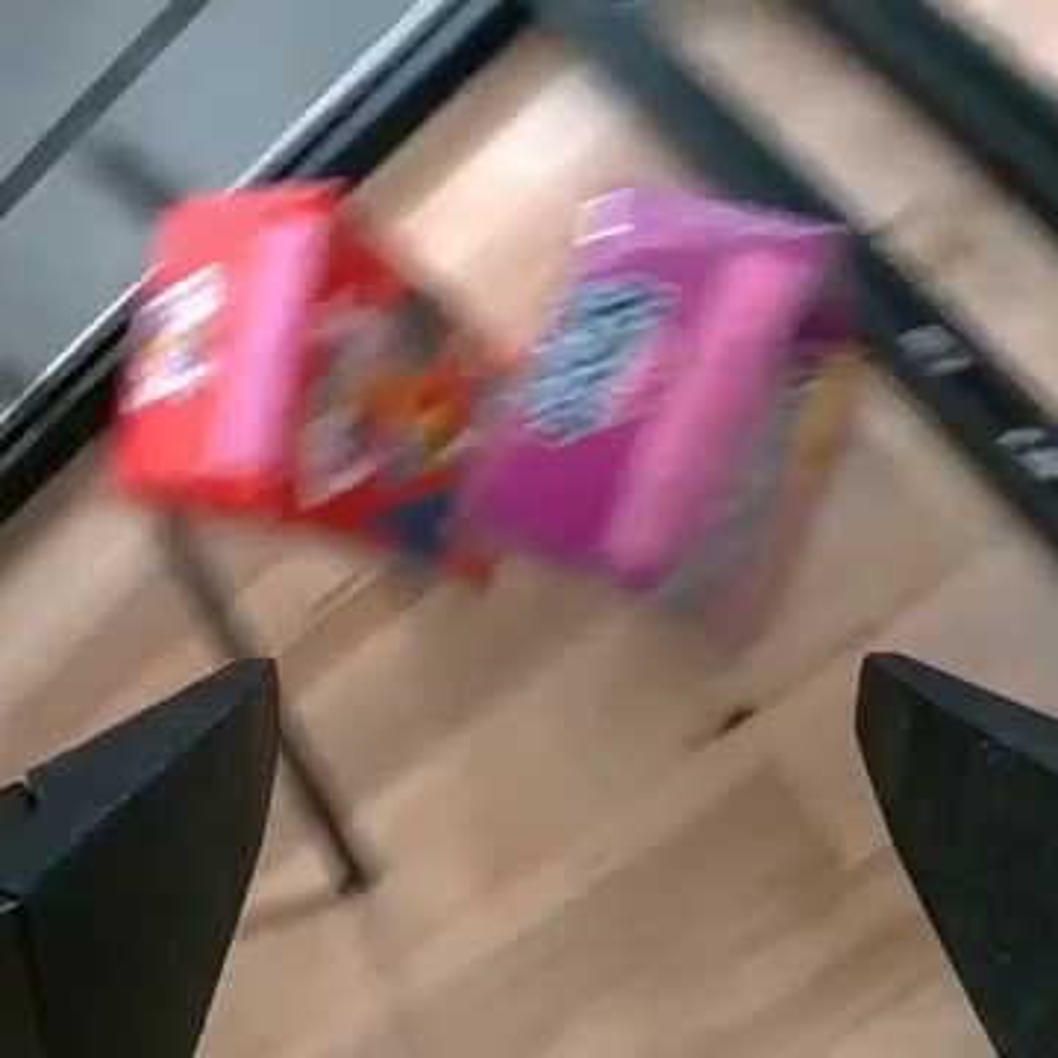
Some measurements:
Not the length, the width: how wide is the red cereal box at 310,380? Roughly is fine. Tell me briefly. Around 7 centimeters across.
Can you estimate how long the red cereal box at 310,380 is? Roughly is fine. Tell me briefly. Estimated 9 centimeters.
